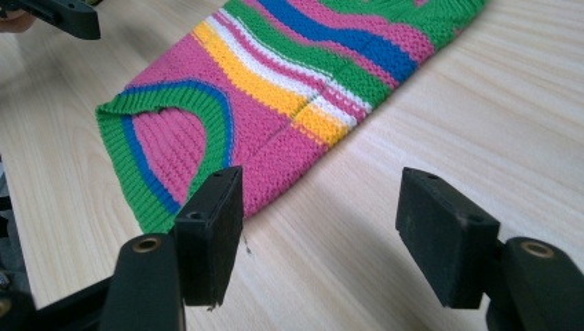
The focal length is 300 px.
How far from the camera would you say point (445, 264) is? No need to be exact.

3 inches

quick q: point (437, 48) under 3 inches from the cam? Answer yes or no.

No

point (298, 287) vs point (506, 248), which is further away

Point (298, 287)

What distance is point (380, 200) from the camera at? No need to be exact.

5 inches

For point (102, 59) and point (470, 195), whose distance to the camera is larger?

Point (102, 59)

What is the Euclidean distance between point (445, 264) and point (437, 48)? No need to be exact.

5 inches

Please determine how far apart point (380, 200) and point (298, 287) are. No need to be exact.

2 inches

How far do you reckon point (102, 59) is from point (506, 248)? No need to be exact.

13 inches

